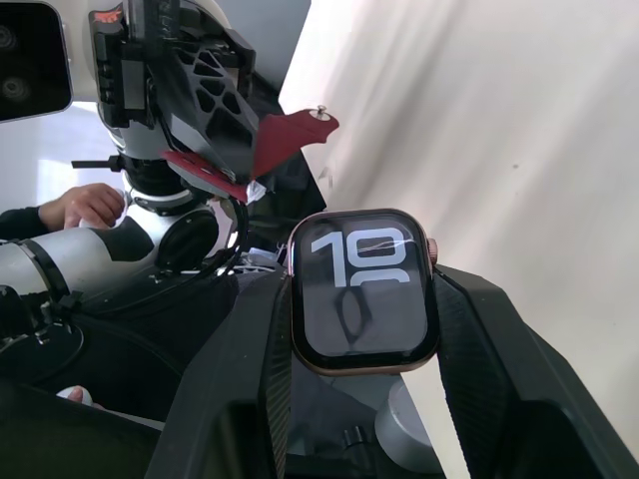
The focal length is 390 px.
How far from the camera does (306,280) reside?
0.316 feet

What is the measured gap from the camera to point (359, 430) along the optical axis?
0.472m

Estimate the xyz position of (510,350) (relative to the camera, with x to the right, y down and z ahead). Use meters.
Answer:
(0.032, 0.019, 0.064)

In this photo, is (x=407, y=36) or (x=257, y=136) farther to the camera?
(x=407, y=36)

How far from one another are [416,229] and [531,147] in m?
0.093

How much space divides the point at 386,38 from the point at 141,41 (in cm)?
22.5

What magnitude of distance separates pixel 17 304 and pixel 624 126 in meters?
0.340

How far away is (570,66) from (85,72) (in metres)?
0.188

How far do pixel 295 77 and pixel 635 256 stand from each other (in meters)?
0.503

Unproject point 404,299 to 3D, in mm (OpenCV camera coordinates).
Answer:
(20, 14, 90)

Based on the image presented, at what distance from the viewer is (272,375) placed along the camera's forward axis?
2.53 inches

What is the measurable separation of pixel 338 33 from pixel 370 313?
40.1cm

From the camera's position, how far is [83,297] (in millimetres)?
288

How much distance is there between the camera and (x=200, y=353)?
6.8cm

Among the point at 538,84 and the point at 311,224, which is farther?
the point at 538,84

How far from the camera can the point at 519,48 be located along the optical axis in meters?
0.176

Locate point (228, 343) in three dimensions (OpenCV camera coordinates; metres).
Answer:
(-0.016, 0.019, 0.069)

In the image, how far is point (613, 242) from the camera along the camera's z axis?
123 mm

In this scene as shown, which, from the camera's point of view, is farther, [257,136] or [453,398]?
[257,136]

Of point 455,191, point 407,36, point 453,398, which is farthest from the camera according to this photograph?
point 407,36

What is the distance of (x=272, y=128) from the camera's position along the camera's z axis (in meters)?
0.130

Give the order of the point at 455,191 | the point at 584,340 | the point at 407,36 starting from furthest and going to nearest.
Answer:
the point at 407,36 > the point at 455,191 > the point at 584,340

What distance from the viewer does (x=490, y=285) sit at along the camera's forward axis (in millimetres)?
82
